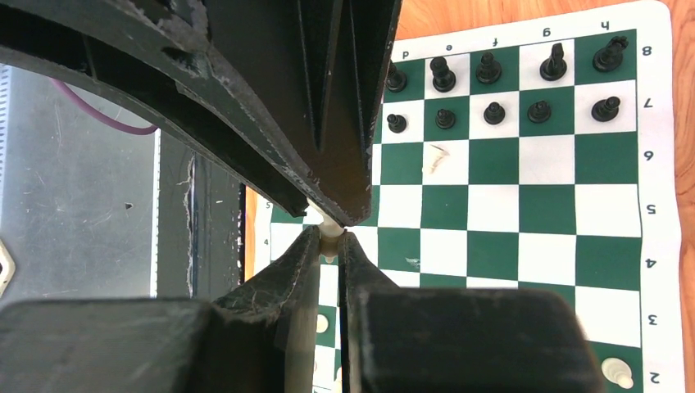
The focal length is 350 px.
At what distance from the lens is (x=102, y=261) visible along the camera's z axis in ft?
1.462

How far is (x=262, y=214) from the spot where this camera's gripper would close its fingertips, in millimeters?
220

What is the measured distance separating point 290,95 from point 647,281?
0.275 meters

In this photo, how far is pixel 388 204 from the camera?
30.7 cm

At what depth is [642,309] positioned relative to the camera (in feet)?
0.766

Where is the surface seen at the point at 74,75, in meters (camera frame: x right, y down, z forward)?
(-0.066, -0.029, 0.086)

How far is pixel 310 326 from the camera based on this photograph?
95 millimetres

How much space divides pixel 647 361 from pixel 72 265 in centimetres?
61.4

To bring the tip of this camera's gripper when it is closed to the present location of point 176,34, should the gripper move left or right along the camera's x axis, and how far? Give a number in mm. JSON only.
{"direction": "left", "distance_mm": 21}

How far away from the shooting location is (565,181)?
10.11 inches

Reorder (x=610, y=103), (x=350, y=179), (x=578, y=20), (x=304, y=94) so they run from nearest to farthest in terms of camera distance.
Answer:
(x=304, y=94), (x=350, y=179), (x=610, y=103), (x=578, y=20)

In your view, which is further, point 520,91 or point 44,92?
point 44,92

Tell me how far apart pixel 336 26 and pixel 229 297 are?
6.9 centimetres

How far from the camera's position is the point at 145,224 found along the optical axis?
420 mm

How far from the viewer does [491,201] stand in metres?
0.275

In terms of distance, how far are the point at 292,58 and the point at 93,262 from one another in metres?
0.499

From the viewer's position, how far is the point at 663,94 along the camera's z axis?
0.783ft

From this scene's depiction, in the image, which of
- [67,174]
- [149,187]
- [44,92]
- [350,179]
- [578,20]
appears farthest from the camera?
[44,92]

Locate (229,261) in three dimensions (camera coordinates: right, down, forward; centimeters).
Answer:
(-12.1, 7.1, 37.1)

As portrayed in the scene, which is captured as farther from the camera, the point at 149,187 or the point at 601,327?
the point at 149,187

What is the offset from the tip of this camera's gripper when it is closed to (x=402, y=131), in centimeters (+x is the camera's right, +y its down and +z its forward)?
(5.7, -7.3, 15.9)

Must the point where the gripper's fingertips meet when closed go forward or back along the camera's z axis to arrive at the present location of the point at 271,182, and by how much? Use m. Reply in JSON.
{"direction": "back", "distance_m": 0.022}

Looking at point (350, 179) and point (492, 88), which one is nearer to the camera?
point (350, 179)

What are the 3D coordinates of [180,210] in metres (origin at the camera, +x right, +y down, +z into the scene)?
(-0.187, 0.018, 0.401)

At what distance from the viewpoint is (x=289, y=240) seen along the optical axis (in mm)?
339

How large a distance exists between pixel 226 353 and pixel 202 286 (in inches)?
15.00

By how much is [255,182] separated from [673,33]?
30.2 cm
